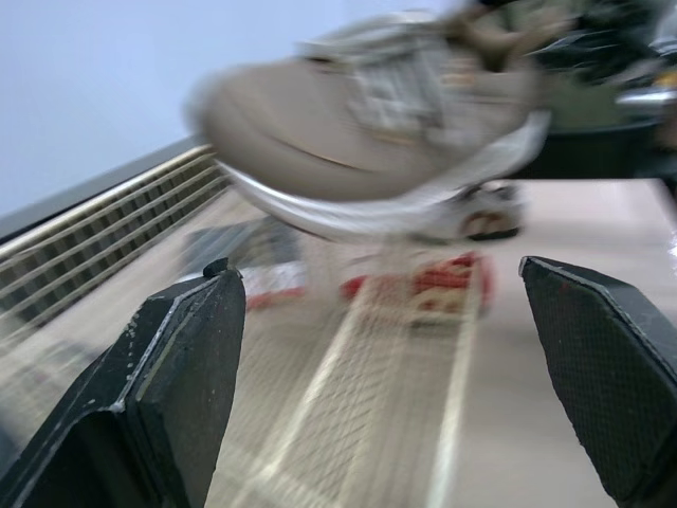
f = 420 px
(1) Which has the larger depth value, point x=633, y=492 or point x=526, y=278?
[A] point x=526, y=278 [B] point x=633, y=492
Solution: A
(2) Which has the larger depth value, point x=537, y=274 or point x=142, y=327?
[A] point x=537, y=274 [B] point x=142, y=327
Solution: A
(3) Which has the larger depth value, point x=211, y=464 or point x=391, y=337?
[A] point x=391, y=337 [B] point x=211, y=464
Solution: A
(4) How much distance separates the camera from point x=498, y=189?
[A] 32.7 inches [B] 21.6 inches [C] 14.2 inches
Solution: B
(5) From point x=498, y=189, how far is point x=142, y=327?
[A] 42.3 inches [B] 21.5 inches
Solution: B
